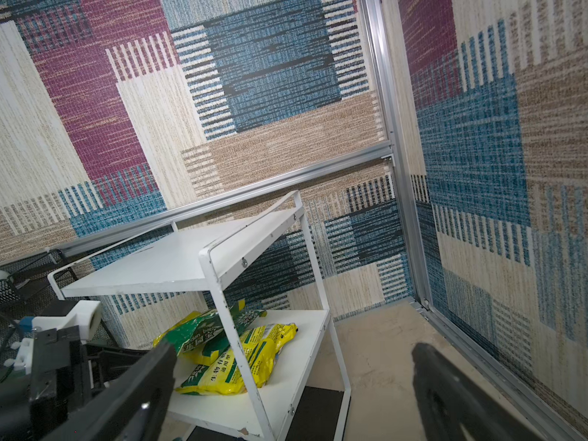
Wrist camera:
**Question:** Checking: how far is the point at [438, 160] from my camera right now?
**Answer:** ~19.2 in.

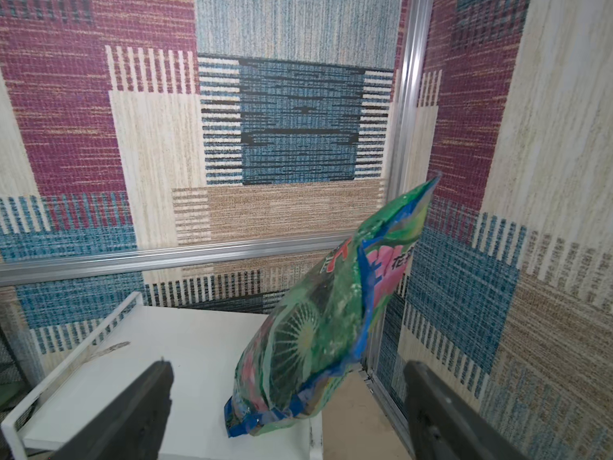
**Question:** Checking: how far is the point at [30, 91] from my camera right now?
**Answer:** ~15.0 in.

